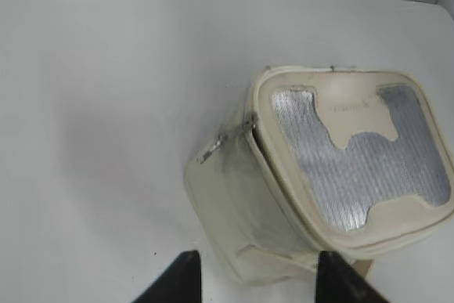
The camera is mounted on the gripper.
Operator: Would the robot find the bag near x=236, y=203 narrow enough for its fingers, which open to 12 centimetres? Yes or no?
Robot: no
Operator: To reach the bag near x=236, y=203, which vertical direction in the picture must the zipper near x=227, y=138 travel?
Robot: down
